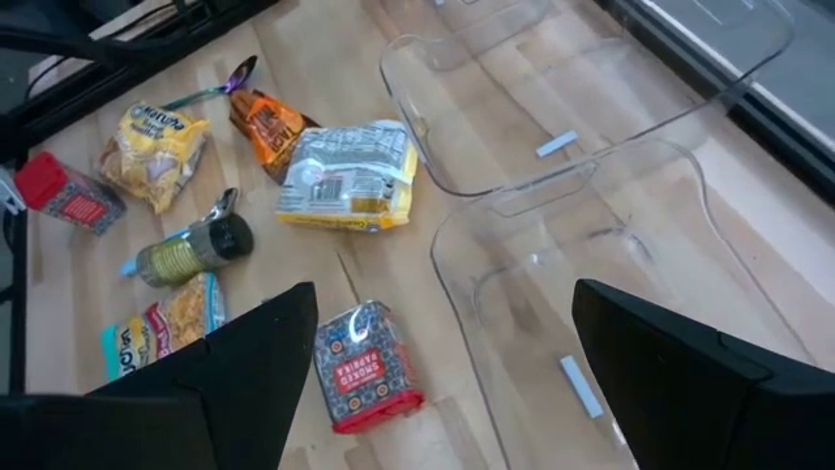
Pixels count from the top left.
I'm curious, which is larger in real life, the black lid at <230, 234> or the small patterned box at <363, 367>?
the small patterned box

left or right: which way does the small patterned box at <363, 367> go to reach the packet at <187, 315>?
left

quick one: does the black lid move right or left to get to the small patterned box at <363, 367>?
right

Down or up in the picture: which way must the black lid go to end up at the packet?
down

